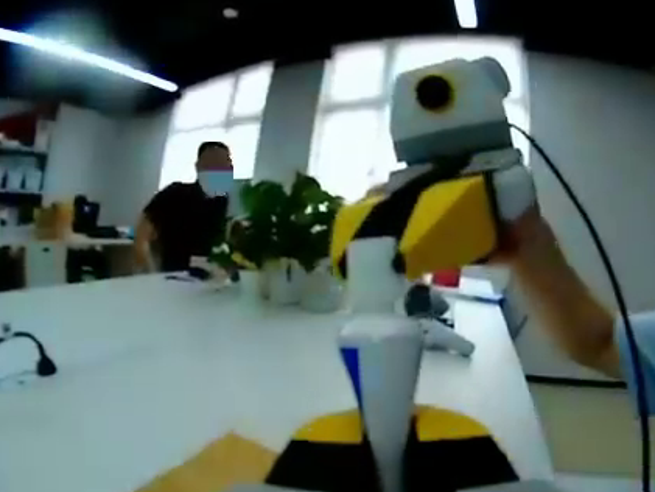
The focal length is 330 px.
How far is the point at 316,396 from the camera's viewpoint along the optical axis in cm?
28.0

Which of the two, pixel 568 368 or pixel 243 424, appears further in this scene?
pixel 568 368

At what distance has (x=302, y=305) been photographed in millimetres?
648

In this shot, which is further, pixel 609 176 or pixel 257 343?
pixel 609 176

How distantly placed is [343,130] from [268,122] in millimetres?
892

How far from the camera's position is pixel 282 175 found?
311.4 centimetres

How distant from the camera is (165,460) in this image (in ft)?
0.526

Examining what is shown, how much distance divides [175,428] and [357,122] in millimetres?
2883

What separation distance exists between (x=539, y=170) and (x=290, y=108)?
238.2cm

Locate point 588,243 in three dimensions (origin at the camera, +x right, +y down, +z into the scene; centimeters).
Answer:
(182.5, -4.2, 175.5)

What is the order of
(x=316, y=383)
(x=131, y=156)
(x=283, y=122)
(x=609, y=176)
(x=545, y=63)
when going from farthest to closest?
(x=131, y=156) → (x=283, y=122) → (x=545, y=63) → (x=609, y=176) → (x=316, y=383)

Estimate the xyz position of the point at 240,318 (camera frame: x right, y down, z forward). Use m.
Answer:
(-0.150, 0.118, 0.526)

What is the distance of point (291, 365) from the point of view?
0.353 metres

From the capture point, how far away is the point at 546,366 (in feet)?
6.276

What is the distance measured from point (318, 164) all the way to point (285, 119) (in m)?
0.663

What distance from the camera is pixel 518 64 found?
2.025 meters

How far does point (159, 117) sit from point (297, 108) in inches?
104.80

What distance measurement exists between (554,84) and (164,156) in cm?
470.3

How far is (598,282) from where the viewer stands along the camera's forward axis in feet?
5.582

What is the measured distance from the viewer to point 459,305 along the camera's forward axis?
2.485 ft

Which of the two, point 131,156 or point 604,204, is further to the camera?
point 131,156

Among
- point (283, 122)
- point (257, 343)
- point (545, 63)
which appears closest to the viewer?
point (257, 343)

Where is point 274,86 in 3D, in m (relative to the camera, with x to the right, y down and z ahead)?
(-0.637, -1.712, 3.210)
